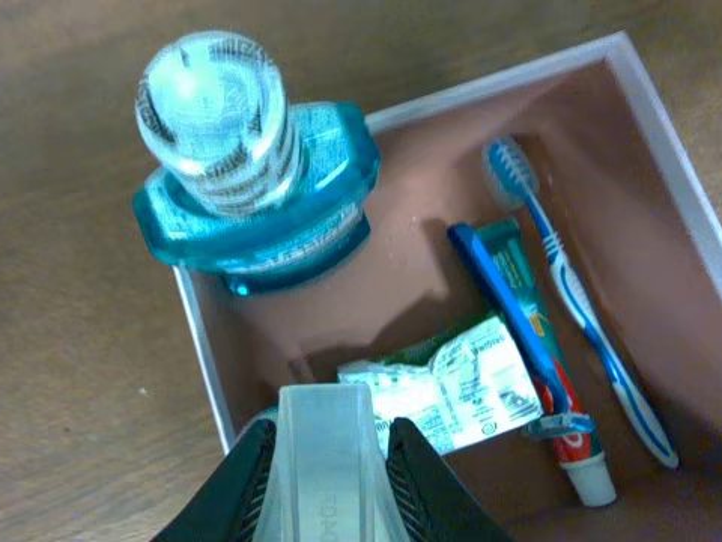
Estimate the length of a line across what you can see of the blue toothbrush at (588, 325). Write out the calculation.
True span: about 17.8 cm
Edge pixels: (495, 140), (653, 455)
Apparent span = sqrt((653 - 495)^2 + (455 - 140)^2) = 352 px
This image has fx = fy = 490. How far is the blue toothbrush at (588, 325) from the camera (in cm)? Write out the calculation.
Distance from the camera = focal length * true span / apparent span = 490 * 17.8 / 352 = 24.8 cm
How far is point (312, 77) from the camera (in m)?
0.291
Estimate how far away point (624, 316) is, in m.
0.246
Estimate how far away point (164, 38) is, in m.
0.300
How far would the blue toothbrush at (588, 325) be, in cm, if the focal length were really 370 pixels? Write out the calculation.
Distance from the camera = focal length * true span / apparent span = 370 * 17.8 / 352 = 18.7 cm
